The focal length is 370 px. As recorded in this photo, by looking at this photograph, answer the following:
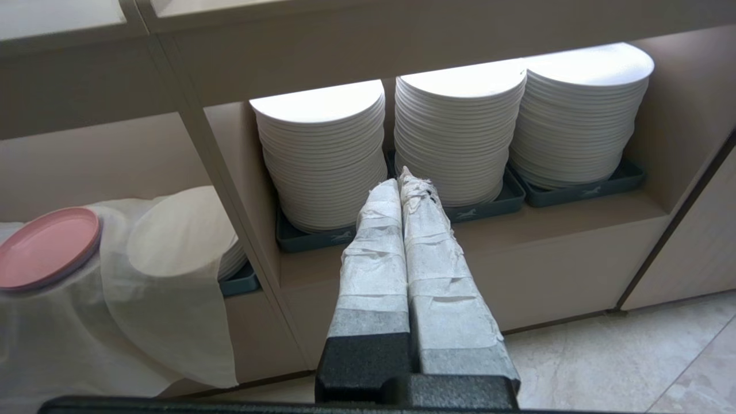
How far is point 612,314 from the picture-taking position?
1042 mm

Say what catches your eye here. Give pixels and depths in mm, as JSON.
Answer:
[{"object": "white plate stacks", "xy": [460, 132], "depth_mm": 659}]

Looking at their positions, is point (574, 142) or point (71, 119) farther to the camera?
point (574, 142)

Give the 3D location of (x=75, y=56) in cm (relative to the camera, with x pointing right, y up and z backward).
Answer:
(-30.1, 15.9, -37.2)

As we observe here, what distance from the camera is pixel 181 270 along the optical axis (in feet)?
2.200

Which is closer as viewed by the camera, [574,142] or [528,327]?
[574,142]

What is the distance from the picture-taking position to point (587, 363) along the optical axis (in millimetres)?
954

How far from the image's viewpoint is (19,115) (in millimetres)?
404

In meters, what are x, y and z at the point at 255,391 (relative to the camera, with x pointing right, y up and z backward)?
(-0.304, -0.480, -0.976)

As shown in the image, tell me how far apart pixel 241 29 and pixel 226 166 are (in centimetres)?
19.4

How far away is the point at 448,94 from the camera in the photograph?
61.9 centimetres

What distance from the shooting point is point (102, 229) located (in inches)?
28.82

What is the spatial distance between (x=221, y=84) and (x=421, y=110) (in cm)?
35.2

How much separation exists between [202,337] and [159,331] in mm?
78

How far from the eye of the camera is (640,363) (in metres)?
0.946

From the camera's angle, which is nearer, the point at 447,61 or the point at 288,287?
the point at 447,61

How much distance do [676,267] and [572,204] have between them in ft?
1.234

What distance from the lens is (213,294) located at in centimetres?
68.0
